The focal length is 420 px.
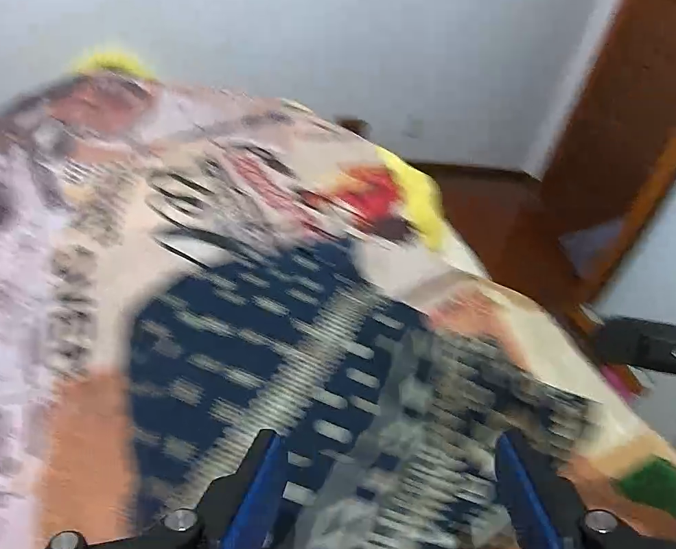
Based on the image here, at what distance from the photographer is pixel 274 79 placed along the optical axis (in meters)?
1.47

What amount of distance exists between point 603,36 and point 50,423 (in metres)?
2.45

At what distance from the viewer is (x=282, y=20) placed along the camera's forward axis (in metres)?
1.31

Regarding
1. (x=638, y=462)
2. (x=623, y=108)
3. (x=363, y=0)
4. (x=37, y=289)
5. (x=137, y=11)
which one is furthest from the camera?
(x=623, y=108)

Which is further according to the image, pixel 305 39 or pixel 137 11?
pixel 305 39

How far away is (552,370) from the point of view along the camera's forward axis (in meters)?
0.35

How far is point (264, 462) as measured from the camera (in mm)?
98

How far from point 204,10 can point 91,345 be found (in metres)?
1.32

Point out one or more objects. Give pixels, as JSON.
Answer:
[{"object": "patterned garment", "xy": [281, 356]}]

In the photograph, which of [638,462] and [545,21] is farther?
[545,21]

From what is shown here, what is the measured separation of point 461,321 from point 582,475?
0.17m

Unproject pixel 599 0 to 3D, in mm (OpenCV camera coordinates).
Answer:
(1260, -1501, 1527)

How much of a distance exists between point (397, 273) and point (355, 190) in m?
0.20

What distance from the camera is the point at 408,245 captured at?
0.50 m

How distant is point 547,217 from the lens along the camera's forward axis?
2058 mm

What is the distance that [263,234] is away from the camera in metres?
0.41

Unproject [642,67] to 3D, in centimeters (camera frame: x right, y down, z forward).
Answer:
(135.3, -104.1, 141.4)

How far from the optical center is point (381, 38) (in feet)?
4.87
